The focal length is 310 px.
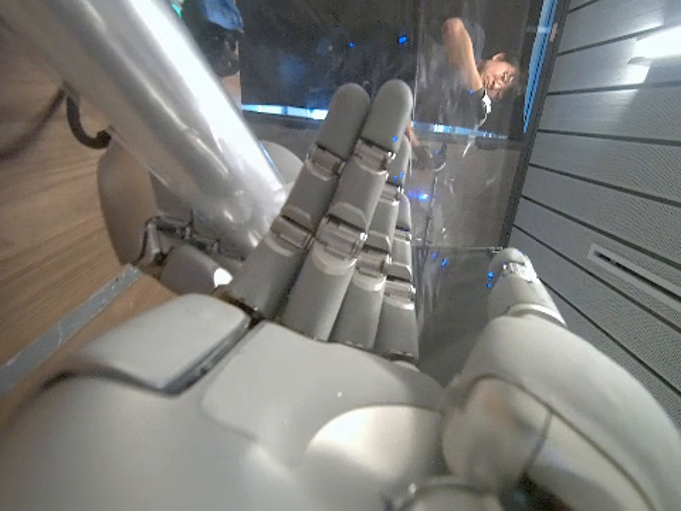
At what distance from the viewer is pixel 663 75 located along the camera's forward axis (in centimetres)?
122.8

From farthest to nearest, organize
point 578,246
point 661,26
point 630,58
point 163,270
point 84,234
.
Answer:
point 578,246, point 630,58, point 661,26, point 84,234, point 163,270

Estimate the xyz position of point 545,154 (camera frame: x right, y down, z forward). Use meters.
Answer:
(1.417, -0.646, 2.042)

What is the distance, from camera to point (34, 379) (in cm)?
28.2

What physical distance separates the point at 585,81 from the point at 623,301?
45.52 inches

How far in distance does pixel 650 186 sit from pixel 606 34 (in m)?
0.82

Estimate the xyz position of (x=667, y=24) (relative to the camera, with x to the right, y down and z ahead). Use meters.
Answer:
(1.400, -0.914, 1.223)

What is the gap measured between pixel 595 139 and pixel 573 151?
16.2 centimetres

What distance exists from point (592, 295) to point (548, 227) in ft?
1.85

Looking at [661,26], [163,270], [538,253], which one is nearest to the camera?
[163,270]

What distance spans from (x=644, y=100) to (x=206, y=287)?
1.98 meters

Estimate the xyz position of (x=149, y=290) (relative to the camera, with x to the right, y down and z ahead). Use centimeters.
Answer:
(-24.9, 4.4, 45.0)

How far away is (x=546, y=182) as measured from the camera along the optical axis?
79.95 inches

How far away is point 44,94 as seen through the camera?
0.29 meters

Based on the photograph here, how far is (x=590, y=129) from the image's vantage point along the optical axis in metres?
1.62

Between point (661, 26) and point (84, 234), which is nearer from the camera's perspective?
point (84, 234)

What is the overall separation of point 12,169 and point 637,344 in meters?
1.97

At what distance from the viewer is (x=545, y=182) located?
80.51 inches

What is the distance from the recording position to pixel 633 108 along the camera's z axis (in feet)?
4.48

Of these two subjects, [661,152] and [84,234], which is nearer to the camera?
[84,234]

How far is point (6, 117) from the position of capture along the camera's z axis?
0.848ft

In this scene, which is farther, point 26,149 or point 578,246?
point 578,246

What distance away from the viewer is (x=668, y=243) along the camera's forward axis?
1.19 meters
